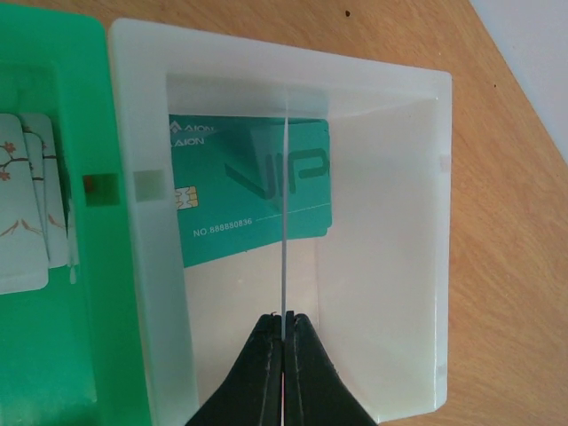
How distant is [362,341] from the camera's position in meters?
0.18

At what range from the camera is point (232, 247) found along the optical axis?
0.505ft

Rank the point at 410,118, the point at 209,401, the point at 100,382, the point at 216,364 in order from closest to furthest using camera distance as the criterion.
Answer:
the point at 209,401 → the point at 100,382 → the point at 410,118 → the point at 216,364

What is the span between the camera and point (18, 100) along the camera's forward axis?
107 mm

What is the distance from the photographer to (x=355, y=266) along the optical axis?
0.18 meters

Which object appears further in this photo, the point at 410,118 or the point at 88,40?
the point at 410,118

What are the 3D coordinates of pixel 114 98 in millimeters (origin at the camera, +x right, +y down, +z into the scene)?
(-35, -24, 72)

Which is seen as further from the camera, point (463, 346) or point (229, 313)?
point (463, 346)

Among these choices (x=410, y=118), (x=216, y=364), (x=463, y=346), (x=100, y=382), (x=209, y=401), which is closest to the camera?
(x=209, y=401)

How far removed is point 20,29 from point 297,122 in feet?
0.39

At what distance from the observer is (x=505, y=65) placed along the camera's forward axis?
0.989ft

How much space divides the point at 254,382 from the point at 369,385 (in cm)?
14.3

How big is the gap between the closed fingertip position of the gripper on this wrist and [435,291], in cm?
7.9

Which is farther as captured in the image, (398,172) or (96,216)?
(398,172)

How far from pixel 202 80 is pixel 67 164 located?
0.120 feet

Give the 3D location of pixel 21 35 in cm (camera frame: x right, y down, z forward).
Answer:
(-4.8, -3.2, 6.4)

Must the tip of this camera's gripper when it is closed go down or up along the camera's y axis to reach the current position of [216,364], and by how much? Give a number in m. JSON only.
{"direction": "down", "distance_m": 0.045}

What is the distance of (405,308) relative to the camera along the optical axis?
15.6 cm

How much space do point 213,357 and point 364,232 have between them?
0.324 ft

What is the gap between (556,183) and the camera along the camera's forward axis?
379 millimetres

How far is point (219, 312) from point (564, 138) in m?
0.39

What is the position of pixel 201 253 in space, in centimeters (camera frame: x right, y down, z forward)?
(-3.3, 1.8, 14.7)

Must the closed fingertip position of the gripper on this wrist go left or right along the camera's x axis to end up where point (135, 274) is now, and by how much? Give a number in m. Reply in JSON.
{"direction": "left", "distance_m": 0.034}

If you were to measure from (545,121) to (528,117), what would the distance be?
29mm

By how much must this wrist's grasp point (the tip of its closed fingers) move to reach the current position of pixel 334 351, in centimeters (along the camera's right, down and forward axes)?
(3.0, 4.8, 10.5)

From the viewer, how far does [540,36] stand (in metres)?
0.27

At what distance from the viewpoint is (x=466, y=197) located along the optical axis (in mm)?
288
